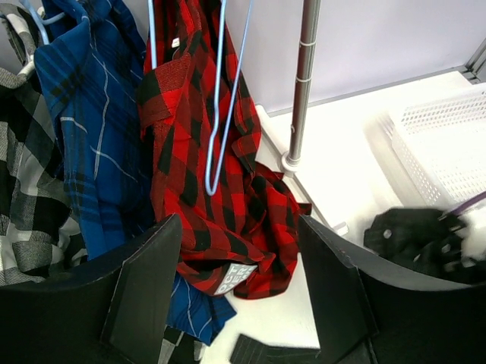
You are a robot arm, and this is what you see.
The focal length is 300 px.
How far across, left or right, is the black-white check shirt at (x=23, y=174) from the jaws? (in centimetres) left 20.7
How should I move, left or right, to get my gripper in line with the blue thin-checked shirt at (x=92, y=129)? left
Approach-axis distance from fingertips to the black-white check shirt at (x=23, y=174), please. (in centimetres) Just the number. 10.3
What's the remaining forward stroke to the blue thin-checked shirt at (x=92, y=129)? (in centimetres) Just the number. 14.3
